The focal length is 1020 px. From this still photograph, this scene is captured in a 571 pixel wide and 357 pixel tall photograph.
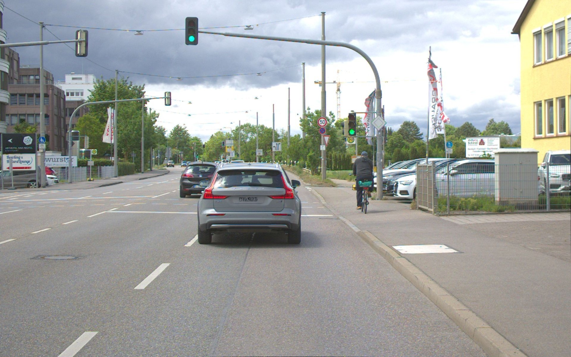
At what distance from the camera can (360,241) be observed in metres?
20.0

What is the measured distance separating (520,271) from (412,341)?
4.70 meters

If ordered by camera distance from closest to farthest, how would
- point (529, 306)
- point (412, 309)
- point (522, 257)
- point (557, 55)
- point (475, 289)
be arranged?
point (529, 306) < point (412, 309) < point (475, 289) < point (522, 257) < point (557, 55)

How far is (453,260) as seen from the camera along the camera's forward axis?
14.8 meters

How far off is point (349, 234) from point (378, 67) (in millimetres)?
14920

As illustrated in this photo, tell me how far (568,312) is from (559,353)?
2.06 metres

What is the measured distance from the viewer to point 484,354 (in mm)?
8299

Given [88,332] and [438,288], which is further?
[438,288]

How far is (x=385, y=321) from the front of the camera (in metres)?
10.0

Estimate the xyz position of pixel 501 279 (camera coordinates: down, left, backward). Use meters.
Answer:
(1.27, -2.67, -12.45)

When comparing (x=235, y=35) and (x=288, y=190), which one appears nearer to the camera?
(x=288, y=190)

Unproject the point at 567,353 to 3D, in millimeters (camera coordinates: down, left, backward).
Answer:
(1356, -2169, -7788)

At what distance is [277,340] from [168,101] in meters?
63.3

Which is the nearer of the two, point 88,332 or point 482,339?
point 482,339

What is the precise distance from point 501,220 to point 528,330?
53.5 feet

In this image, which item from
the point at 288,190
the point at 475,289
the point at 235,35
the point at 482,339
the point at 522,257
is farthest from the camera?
the point at 235,35

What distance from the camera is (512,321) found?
9.28 metres

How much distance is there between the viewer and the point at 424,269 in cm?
1360

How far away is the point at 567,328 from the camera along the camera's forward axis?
8844mm

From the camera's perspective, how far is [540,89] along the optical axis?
4826 centimetres

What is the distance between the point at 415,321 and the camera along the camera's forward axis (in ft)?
32.7

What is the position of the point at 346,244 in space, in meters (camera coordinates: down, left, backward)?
(1.32, -1.21, -19.54)

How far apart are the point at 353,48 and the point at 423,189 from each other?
6.17 m
